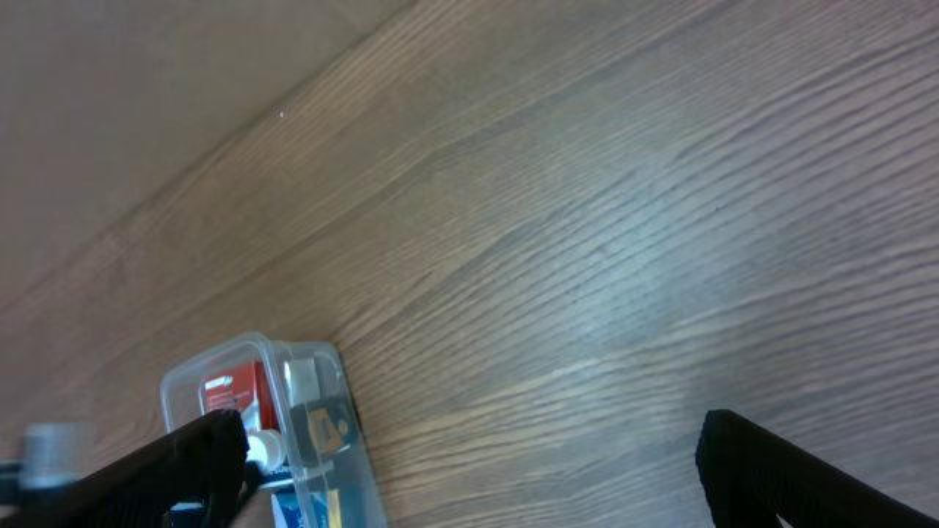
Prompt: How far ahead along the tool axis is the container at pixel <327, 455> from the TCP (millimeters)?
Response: About 226 millimeters.

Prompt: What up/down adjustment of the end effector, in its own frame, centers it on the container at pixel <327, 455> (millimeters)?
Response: The gripper should go 246 millimeters down.

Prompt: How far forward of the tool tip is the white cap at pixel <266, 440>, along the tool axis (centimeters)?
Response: 22.4 centimeters more.

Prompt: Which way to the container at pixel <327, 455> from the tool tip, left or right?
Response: left

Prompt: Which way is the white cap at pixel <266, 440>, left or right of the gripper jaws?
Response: Left.

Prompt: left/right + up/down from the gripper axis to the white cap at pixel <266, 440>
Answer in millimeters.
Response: Move the gripper 167 millimeters left and 228 millimeters down.

